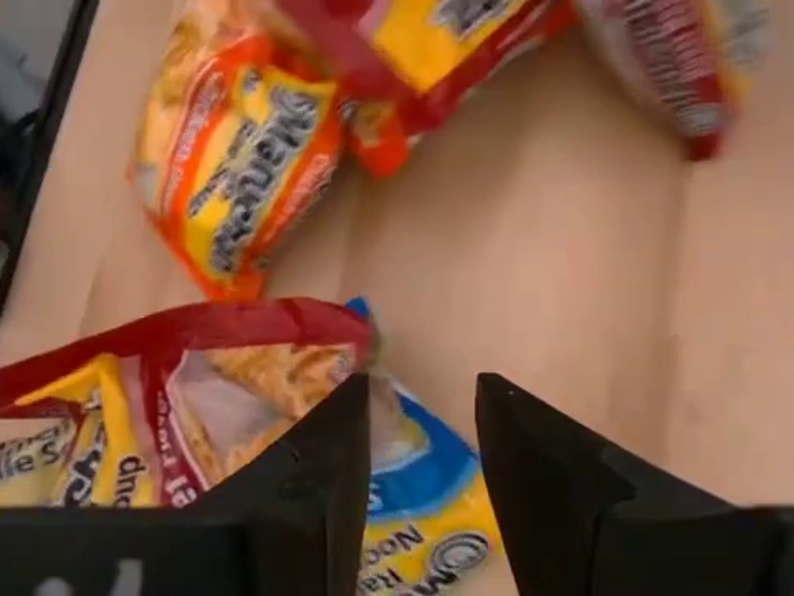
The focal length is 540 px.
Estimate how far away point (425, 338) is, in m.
0.222
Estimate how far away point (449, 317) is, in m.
0.222
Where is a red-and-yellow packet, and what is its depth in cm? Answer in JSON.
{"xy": [240, 129], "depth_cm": 21.1}
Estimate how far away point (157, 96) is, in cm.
23.3
